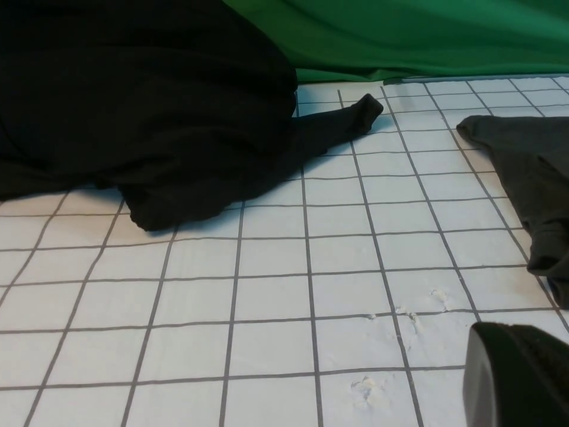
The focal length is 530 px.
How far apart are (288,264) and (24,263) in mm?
178

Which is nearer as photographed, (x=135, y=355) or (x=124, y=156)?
(x=135, y=355)

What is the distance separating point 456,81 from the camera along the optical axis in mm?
594

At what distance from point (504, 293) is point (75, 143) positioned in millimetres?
309

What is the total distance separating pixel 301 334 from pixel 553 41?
0.486m

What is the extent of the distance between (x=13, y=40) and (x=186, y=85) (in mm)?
139

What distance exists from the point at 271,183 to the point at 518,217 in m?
0.188

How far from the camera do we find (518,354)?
0.271ft

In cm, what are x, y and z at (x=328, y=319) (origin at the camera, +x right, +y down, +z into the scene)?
(2.5, 6.1, 30.9)

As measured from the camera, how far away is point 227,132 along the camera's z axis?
1.280 ft

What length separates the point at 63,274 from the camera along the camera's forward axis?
13.97 inches

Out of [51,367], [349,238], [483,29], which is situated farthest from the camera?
[483,29]

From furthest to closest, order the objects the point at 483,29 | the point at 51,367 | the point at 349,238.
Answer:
the point at 483,29 > the point at 349,238 > the point at 51,367

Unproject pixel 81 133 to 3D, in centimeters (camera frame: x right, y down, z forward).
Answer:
(-14.5, -5.8, 39.3)

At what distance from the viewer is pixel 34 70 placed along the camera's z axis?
1.298 ft

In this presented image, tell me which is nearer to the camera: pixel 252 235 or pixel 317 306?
pixel 317 306

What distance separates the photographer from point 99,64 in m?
0.393

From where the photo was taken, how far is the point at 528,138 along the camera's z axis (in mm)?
459

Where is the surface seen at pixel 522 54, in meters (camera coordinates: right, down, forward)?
(0.270, -0.180, 0.602)

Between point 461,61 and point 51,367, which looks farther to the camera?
point 461,61

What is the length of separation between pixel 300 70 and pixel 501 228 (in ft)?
1.074

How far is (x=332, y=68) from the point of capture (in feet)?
2.021

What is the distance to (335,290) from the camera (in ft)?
1.081
